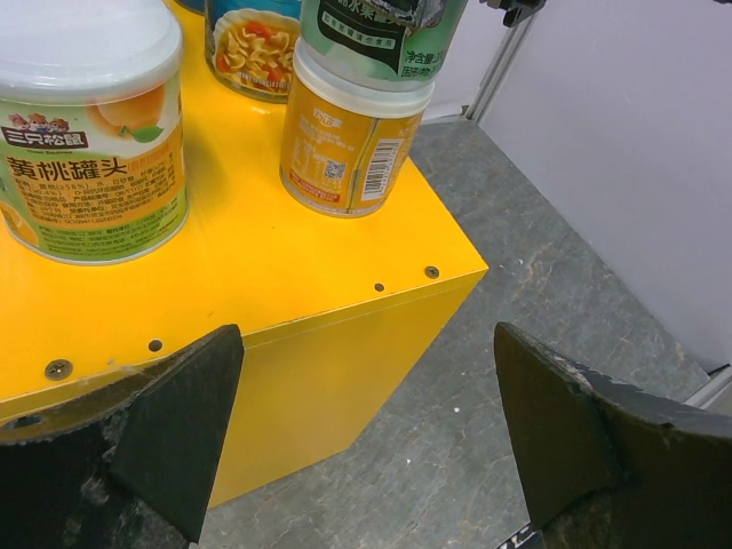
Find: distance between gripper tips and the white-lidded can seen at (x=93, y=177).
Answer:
4.2 in.
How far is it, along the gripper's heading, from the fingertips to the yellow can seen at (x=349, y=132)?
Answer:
3.7 in.
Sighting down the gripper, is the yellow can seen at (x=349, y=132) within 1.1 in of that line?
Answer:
Yes.
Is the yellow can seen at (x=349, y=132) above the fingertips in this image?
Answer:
Yes.
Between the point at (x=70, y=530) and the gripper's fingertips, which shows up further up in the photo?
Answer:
The gripper's fingertips.
